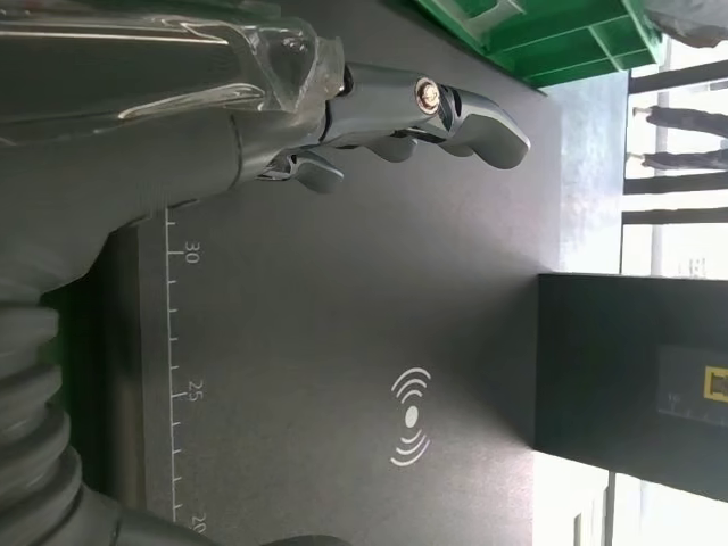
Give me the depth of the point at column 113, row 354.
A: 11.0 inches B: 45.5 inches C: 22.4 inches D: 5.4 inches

D: 5.4 inches

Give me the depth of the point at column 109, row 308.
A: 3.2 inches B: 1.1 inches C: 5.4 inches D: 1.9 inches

C: 5.4 inches

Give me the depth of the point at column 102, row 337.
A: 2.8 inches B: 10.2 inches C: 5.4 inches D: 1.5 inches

C: 5.4 inches

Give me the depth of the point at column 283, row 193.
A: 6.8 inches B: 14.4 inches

A: 6.8 inches

